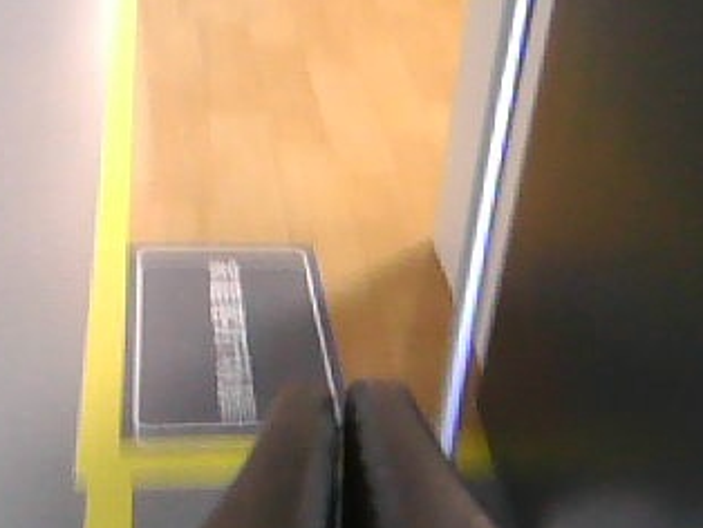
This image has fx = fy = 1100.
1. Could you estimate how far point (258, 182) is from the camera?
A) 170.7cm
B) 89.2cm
A)
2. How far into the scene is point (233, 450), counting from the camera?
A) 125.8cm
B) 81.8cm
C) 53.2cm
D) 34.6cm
A)
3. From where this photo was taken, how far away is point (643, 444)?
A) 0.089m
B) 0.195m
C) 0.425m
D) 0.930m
D)
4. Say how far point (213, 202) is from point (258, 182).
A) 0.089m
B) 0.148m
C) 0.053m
A)
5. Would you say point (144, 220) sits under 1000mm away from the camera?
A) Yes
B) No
B)
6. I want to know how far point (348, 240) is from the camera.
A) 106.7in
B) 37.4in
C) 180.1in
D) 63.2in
D)
